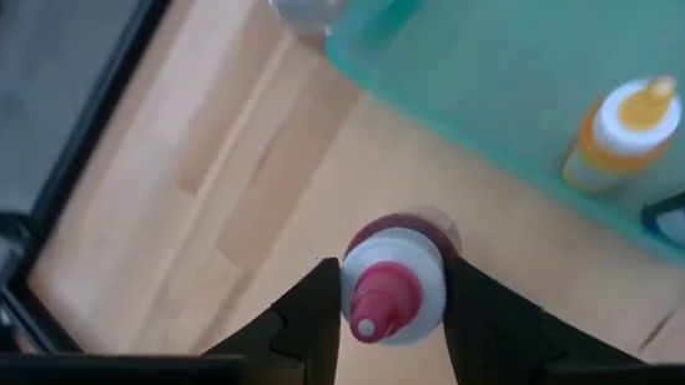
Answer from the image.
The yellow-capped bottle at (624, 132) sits 6.5 inches from the camera.
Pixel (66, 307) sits 15.3 inches from the camera.
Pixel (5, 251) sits 16.1 inches from the camera.
